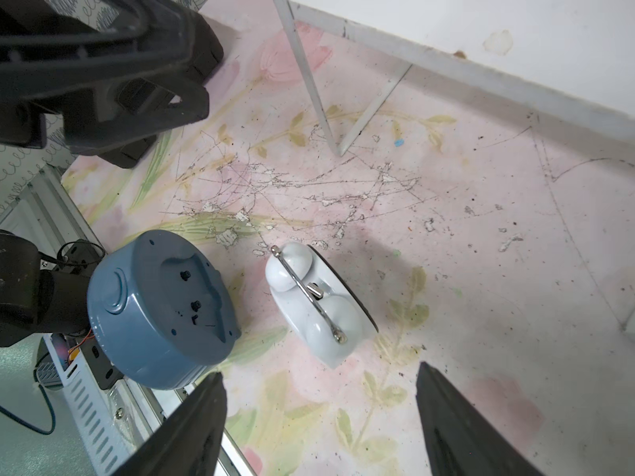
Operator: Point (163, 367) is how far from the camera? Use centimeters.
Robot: 18.5 cm.
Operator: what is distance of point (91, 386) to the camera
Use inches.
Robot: 12.2 in.
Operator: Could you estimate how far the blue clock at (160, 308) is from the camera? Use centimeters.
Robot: 19.0 cm.
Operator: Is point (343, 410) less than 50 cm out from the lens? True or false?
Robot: True.
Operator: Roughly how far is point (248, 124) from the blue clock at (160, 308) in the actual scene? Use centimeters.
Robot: 25.7 cm.
